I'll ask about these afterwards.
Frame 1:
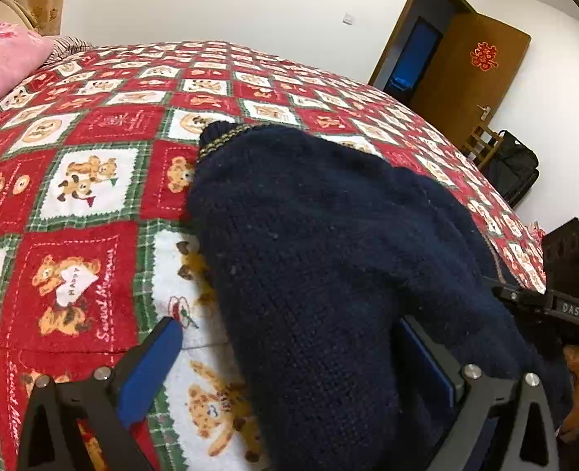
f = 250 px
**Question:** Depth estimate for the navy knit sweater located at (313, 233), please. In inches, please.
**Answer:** around 4.5 inches

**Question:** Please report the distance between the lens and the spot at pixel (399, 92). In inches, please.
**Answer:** around 138.8 inches

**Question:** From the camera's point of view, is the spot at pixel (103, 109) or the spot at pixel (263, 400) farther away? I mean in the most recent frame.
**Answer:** the spot at pixel (103, 109)

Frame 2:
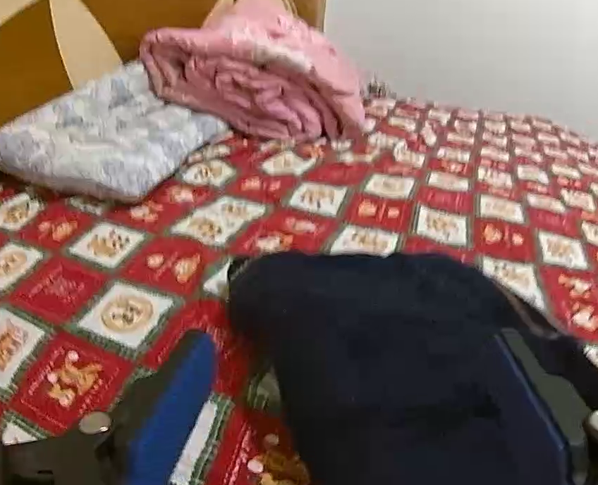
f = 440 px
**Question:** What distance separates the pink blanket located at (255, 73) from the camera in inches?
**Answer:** around 32.6 inches

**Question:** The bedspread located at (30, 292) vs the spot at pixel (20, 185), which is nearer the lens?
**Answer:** the bedspread located at (30, 292)

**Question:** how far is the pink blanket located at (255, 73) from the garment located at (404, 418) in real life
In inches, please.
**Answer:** around 29.6 inches

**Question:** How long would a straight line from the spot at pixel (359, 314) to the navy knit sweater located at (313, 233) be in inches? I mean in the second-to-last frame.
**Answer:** around 1.6 inches

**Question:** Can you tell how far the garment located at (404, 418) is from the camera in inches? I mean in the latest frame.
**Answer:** around 9.8 inches

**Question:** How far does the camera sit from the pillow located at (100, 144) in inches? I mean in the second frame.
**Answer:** around 23.7 inches

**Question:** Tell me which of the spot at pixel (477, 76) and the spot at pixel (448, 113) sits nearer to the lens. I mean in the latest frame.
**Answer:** the spot at pixel (448, 113)

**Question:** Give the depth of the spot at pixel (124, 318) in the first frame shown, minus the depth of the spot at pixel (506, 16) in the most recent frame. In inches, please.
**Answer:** -66.4 inches

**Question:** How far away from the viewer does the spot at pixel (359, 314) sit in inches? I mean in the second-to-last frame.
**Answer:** around 3.9 inches

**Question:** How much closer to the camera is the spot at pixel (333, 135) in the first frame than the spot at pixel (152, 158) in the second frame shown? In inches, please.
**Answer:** 11.4 inches

